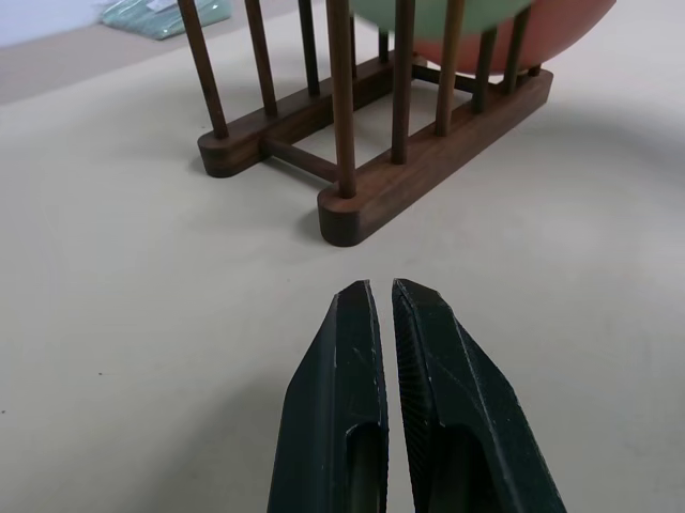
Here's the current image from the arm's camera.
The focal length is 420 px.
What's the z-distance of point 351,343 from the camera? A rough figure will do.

7 centimeters.

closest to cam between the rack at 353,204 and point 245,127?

That's the rack at 353,204.

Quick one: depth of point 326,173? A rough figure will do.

Roughly 21 centimeters from the viewpoint.

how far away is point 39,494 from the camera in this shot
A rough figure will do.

Depth: 12 centimeters.

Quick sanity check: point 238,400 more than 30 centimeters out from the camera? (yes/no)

no

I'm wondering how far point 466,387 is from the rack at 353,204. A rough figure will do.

I get 12 centimeters.

